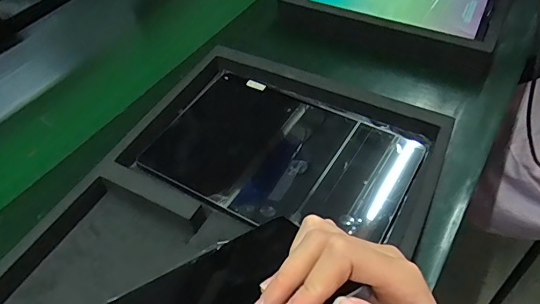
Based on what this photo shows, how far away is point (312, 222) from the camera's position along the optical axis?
24.5 centimetres

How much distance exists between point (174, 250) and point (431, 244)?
9.18 inches

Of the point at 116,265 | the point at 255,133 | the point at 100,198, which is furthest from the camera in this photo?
the point at 255,133

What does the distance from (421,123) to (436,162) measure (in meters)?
0.044

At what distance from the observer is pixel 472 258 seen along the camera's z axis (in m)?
1.113

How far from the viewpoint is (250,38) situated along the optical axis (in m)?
0.643

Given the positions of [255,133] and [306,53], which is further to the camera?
[306,53]

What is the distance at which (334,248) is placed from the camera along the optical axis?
0.204m

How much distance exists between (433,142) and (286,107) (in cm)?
16.6

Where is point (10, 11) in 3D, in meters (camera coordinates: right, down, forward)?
(-0.472, -0.255, 0.776)

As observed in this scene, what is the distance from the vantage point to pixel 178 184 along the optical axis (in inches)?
16.59

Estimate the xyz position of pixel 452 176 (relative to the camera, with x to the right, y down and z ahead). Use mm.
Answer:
(189, 25, 443)

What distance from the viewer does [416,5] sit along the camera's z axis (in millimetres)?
685

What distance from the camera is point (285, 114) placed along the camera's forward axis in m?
0.493

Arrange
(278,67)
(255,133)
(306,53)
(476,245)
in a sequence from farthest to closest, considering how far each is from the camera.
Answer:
(476,245) > (306,53) > (278,67) > (255,133)

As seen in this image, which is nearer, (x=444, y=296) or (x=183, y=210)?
(x=183, y=210)

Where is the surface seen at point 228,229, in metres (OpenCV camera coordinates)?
(-0.038, 0.071, 0.392)

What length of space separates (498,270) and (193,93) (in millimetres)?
985

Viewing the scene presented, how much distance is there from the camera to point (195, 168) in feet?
1.442

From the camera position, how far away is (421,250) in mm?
383

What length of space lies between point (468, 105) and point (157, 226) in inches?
14.80

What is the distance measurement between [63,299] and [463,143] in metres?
0.417
